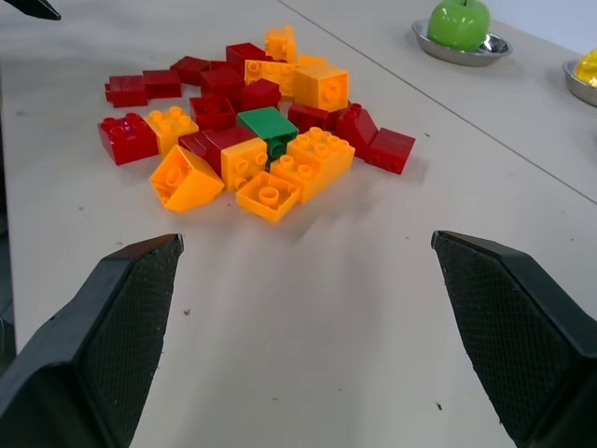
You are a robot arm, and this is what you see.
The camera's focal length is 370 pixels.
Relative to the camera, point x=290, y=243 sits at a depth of 230 mm.
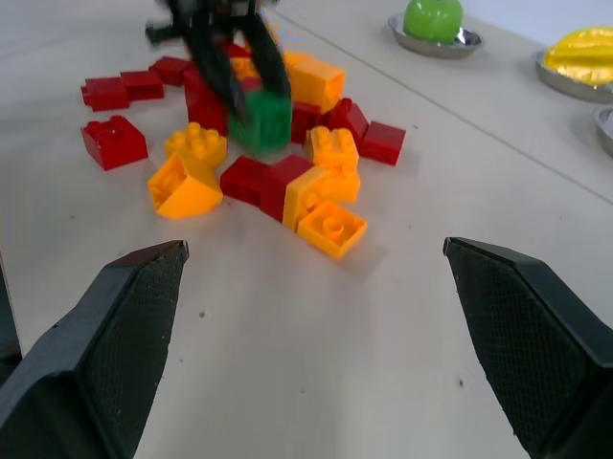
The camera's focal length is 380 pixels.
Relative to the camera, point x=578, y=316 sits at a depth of 64 mm.
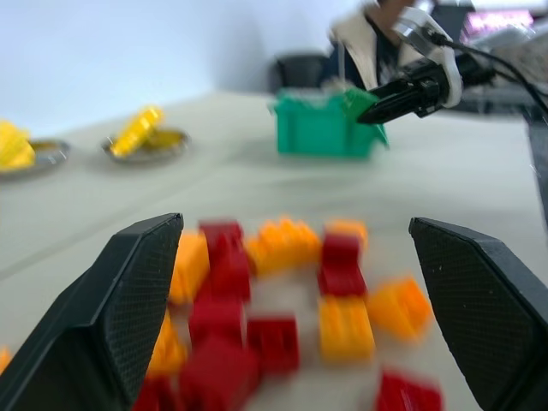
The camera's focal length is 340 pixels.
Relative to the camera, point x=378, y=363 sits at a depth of 201 mm.
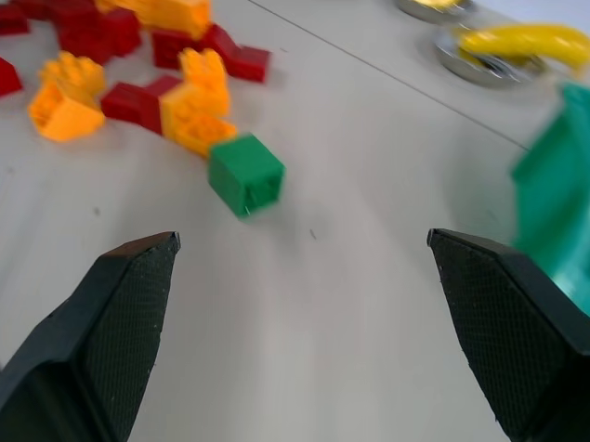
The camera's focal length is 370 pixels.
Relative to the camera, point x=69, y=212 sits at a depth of 211 mm.
